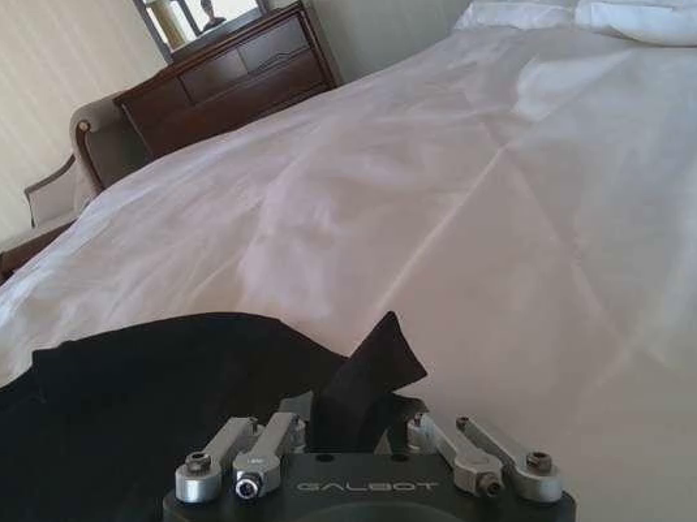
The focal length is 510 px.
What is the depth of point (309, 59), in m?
2.608
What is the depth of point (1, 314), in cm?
70.3
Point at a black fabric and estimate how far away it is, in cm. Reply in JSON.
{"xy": [48, 470], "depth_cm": 33.9}
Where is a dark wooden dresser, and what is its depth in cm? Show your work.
Location: (274, 64)
Edge pixels: (132, 121), (323, 41)
Span in pixels = √((323 − 132)² + (121 − 41)²) = 207 px
Physical span ≈ 113.8 cm
Depth = focal length × physical span / span in pixels = 510 × 113.8 / 207 = 280.4 cm
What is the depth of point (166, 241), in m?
0.672
